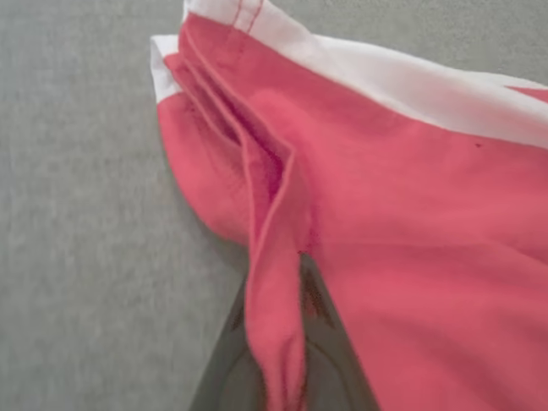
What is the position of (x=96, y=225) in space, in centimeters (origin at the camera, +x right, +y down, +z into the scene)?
(-5.0, 0.6, 11.8)

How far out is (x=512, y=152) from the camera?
154 mm

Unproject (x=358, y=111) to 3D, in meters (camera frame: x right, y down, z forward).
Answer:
(0.030, -0.033, 0.146)

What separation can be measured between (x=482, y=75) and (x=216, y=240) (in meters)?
0.143

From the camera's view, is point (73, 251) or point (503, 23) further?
point (503, 23)

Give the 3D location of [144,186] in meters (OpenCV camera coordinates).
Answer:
(-0.039, -0.006, 0.126)

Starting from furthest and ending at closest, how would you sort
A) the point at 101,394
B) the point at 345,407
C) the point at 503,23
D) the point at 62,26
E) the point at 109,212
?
the point at 503,23, the point at 62,26, the point at 109,212, the point at 101,394, the point at 345,407

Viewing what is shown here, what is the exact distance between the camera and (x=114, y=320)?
10.8 centimetres

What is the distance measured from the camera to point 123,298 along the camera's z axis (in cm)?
11.1

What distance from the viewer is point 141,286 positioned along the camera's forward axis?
113mm

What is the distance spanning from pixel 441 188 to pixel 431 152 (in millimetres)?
16

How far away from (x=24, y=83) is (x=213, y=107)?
0.203 ft

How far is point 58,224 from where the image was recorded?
0.115 meters

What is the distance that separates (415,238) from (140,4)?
0.440 feet

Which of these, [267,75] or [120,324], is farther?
[267,75]

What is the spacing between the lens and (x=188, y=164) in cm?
12.7

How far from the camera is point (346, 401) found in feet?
0.207

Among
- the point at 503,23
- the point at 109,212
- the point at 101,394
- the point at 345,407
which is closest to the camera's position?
the point at 345,407

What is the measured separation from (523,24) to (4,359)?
269 millimetres

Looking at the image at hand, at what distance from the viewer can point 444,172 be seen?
0.478 feet

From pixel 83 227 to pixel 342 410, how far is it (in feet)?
0.289

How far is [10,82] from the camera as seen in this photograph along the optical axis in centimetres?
13.3

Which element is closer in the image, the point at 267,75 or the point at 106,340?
the point at 106,340
